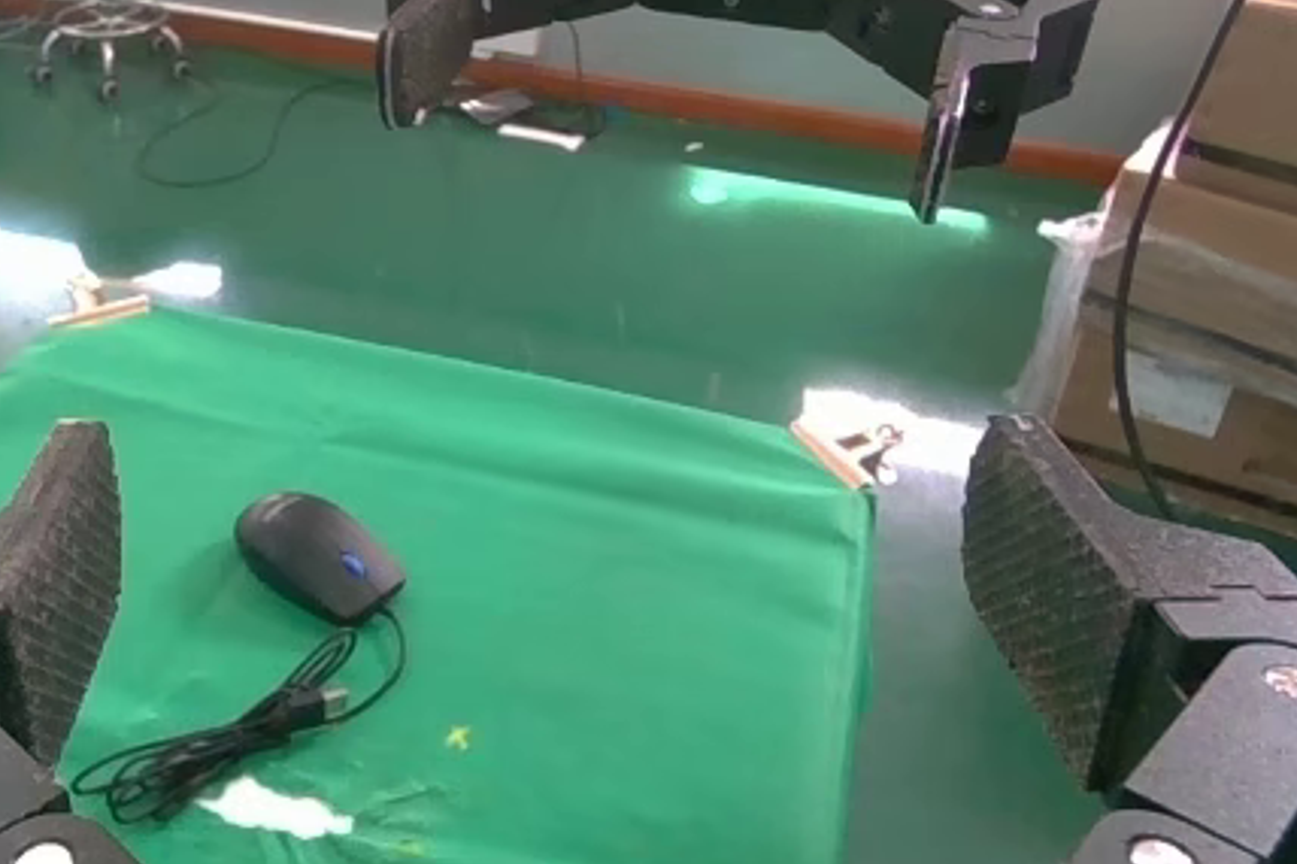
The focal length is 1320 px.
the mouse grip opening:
5.7 cm
